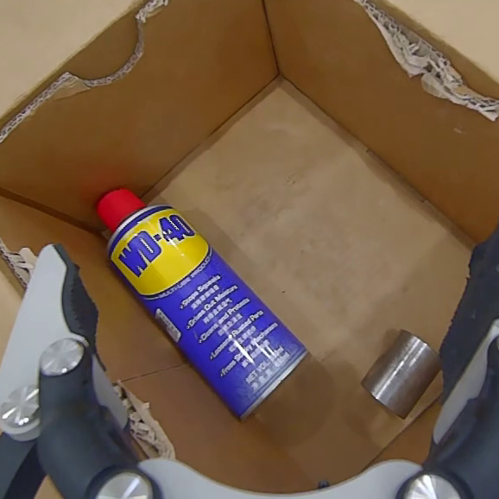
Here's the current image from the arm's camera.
Longest side of the can at (x=203, y=308) — how long? A rough figure will do. around 16 cm
What's the range from the camera to the small metal tube at (x=398, y=378)? A rough figure will do. around 28 cm
distance camera the can at (x=203, y=308)
A rough figure will do. around 27 cm
